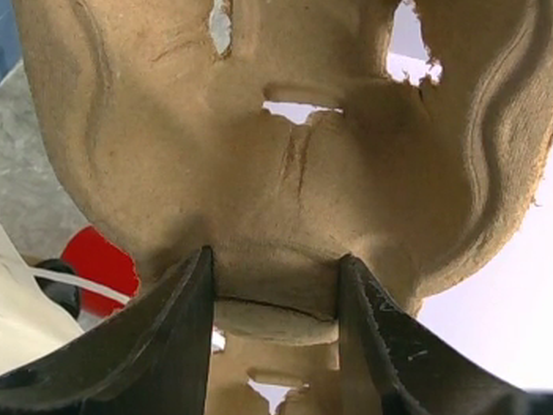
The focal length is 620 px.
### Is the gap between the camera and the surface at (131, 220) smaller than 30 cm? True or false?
true

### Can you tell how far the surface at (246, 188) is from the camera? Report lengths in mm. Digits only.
142

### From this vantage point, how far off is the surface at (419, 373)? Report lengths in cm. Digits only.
7.7

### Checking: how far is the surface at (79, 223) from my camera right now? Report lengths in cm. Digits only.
77.1

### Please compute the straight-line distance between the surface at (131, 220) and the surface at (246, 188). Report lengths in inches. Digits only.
1.0

